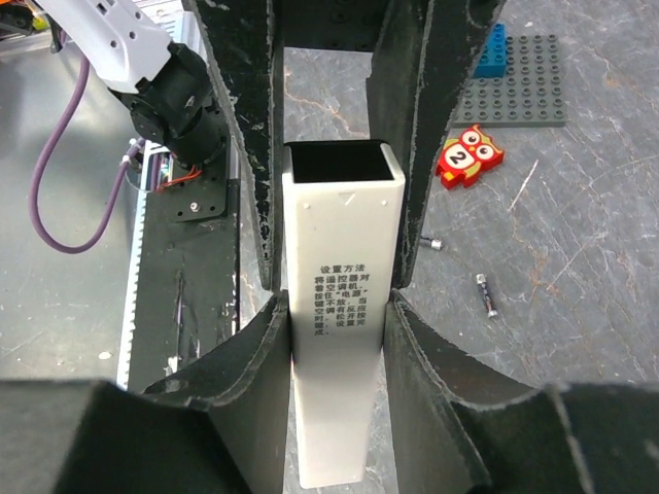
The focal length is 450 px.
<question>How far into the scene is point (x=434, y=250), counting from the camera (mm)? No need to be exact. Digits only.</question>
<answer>454</answer>
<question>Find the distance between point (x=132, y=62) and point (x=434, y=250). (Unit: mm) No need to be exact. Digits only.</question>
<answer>331</answer>
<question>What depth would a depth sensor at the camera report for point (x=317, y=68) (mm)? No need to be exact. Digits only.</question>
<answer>582</answer>
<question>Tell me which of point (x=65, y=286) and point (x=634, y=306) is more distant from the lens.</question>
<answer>point (x=65, y=286)</answer>
